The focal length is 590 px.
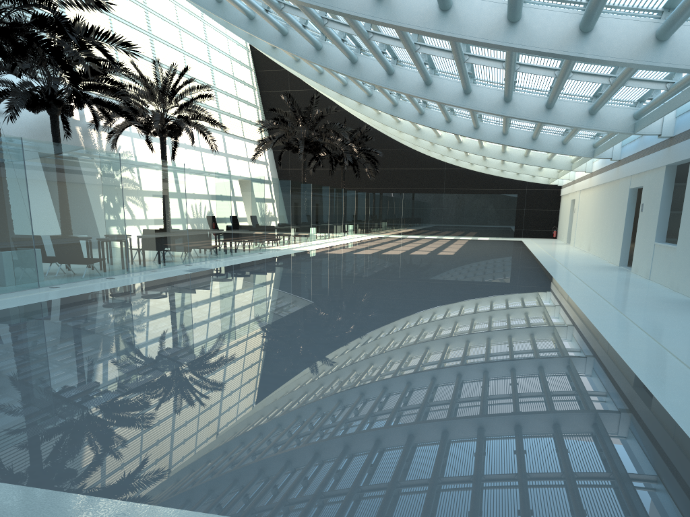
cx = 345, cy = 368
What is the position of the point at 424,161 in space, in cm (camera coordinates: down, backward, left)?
(-1332, -3800, -516)

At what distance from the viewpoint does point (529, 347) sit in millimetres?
6959

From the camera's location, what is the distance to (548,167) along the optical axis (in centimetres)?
2483

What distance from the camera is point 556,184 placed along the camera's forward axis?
35.9 metres

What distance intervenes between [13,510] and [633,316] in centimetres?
870

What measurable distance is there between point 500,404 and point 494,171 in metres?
35.1

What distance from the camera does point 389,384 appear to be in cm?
538

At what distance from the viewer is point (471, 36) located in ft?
26.8

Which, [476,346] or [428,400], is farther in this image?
[476,346]

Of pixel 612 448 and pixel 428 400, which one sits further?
pixel 428 400

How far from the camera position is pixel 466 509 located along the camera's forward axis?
313 cm

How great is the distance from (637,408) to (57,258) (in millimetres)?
10600

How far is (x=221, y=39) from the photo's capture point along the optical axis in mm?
34602

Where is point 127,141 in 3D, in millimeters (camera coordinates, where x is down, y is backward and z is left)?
(-9336, -24244, 8968)

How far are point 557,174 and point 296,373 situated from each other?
28.9 metres

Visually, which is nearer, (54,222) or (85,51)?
(85,51)

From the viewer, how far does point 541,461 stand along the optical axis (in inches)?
148

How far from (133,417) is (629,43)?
308 inches

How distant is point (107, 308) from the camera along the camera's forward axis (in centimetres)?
916

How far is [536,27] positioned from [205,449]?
7464 mm

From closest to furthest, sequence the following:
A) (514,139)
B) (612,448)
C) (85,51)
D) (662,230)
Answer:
(612,448)
(85,51)
(662,230)
(514,139)

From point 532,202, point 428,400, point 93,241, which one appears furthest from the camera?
point 532,202

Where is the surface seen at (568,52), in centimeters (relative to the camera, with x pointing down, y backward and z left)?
(-427, -794, -302)
